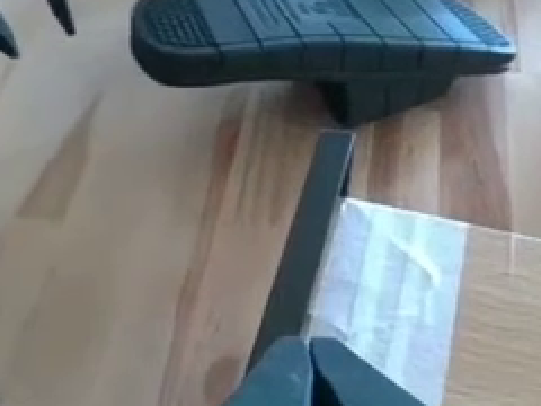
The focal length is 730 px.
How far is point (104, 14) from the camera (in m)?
0.578
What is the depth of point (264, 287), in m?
0.418
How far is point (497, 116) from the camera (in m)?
0.497
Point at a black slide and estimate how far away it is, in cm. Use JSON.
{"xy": [373, 34], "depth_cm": 43.0}
